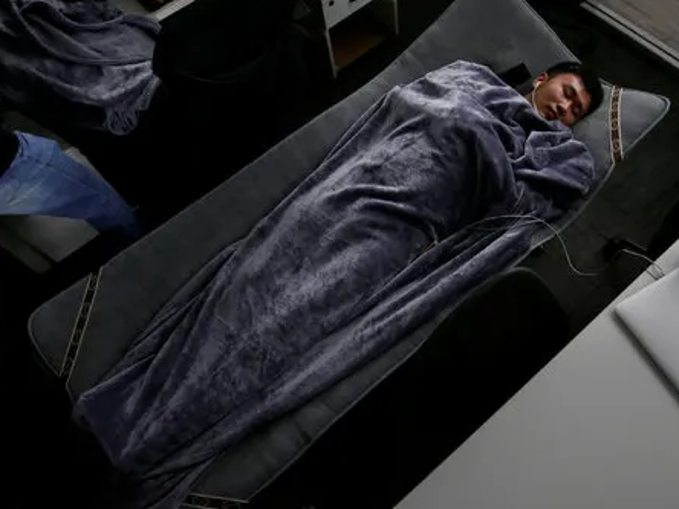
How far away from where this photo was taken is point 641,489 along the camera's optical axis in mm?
1102

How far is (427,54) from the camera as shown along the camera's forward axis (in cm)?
201

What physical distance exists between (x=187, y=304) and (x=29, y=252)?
825 mm

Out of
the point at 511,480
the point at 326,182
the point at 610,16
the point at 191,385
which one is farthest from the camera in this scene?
the point at 610,16

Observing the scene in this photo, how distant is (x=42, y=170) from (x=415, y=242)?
1.00 metres

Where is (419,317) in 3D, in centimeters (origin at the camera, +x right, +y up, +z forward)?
(21, -16, 153)

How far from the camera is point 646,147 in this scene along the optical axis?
7.10ft

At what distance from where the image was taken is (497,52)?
200cm

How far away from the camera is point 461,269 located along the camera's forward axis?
157 cm

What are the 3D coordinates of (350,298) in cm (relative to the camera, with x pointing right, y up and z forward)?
(3, -11, 155)

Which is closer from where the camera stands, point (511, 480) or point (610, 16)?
point (511, 480)

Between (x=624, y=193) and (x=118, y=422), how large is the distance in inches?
70.8

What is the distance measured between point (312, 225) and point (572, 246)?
100 cm

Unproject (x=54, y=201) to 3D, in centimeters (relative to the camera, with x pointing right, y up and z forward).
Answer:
(-79, 15, 169)

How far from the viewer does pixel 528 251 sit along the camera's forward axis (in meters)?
1.64

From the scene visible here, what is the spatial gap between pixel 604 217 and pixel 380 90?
36.1 inches

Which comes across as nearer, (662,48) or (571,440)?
(571,440)

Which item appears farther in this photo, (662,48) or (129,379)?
(662,48)

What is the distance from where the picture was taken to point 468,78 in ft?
5.97

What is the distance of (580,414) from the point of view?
3.82ft

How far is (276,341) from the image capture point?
1.46 m

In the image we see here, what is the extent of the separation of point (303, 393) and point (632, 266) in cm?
118

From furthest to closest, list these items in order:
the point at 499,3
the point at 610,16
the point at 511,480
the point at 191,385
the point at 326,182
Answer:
the point at 610,16 > the point at 499,3 > the point at 326,182 > the point at 191,385 > the point at 511,480
